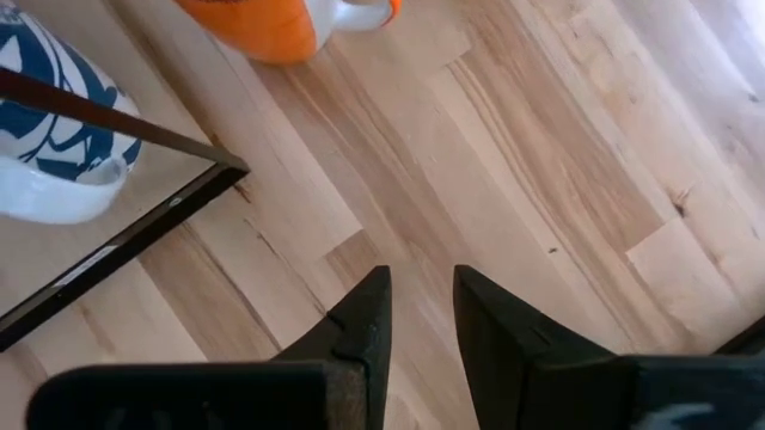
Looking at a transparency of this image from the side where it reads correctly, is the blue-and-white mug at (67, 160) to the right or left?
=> left
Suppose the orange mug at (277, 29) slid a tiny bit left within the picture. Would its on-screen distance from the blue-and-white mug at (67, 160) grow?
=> no
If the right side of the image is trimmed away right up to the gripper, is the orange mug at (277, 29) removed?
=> no
